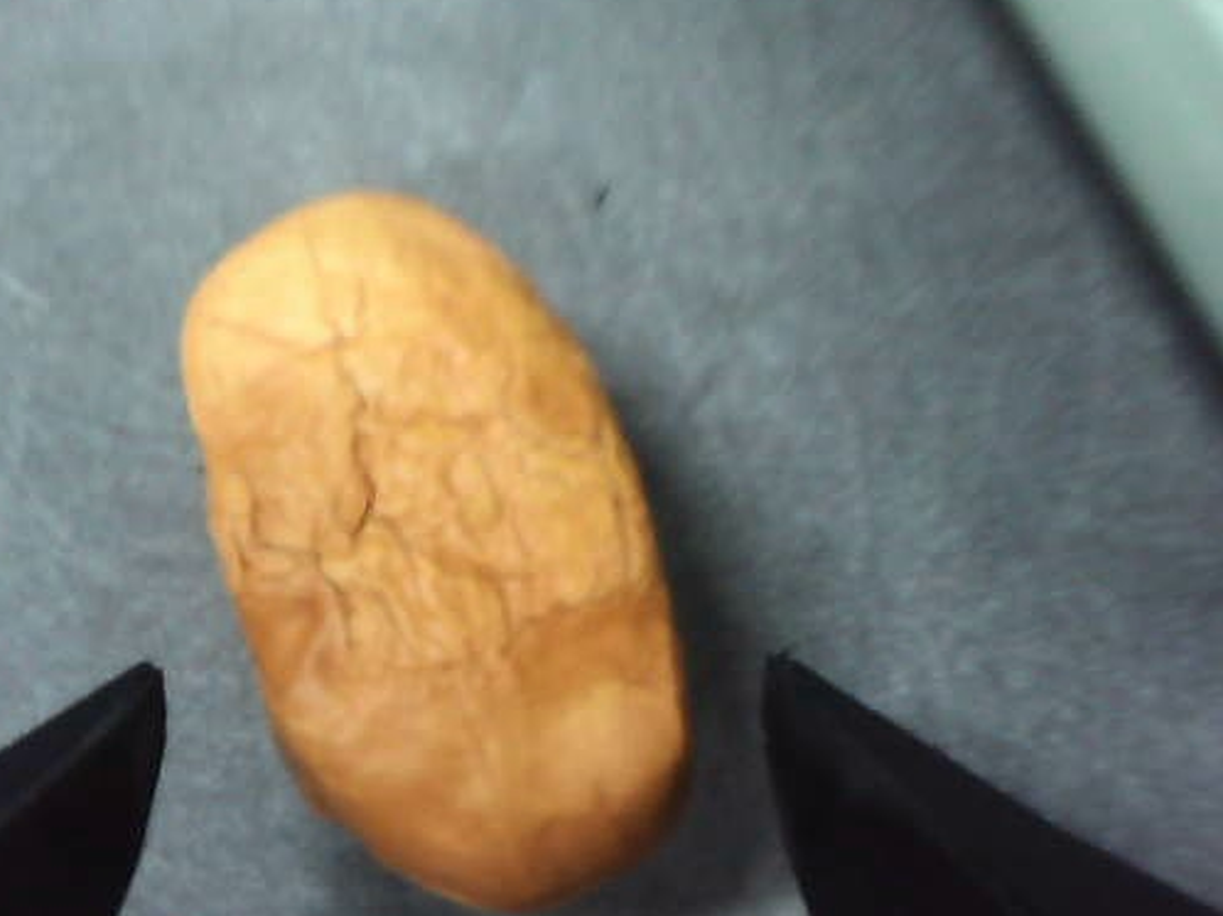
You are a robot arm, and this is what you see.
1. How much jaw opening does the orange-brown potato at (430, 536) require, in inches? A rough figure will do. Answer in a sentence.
My estimate is 2 in.
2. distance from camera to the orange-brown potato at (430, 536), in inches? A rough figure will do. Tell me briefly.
Approximately 5 in.
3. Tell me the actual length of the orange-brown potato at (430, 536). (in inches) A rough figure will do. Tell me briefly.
Estimated 3 in.
